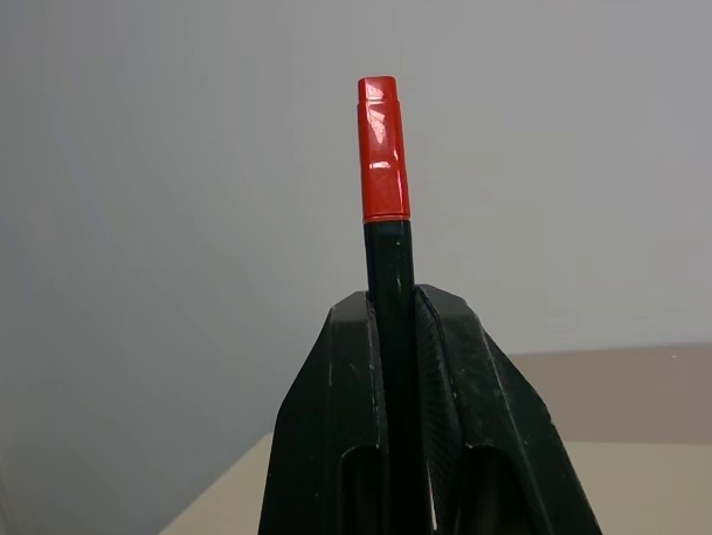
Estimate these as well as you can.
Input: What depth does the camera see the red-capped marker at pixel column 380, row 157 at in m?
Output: roughly 0.101 meters
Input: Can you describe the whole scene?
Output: A black two-fingered gripper comes up from the bottom of the view, holding a black marker with its red cap pointing up. Behind it are plain grey walls, with a beige surface and a brownish band lower down. The background is plain and uncluttered.
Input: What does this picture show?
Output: A black gripper is holding a dark marker with a red cap upright in front of a plain grey wall.
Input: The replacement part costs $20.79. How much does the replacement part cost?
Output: $20.79
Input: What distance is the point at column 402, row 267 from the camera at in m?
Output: roughly 0.094 meters
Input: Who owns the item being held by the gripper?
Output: The photo can't show who owns it.
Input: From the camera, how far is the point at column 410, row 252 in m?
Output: roughly 0.096 meters
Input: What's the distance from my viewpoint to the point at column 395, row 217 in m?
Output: roughly 0.098 meters
